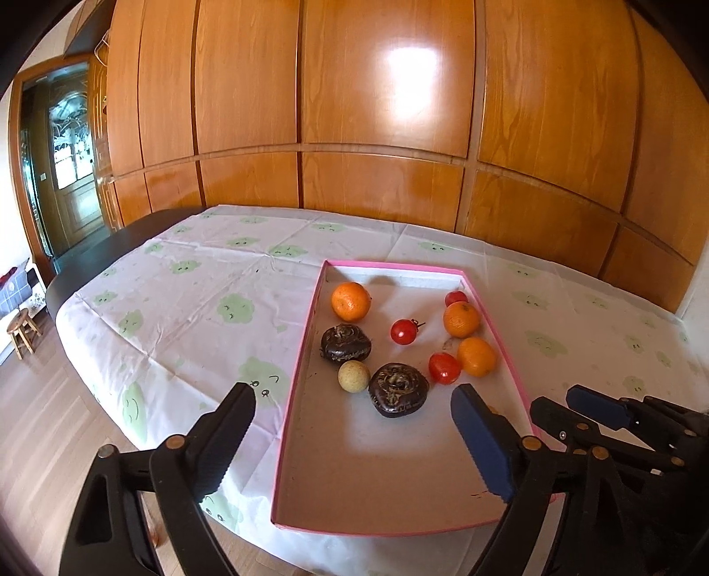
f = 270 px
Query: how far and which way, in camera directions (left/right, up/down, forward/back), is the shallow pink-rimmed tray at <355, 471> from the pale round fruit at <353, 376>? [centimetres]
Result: 0.1 cm to the right / 6.0 cm down / 4.4 cm back.
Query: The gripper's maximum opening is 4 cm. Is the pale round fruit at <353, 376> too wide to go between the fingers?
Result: No.
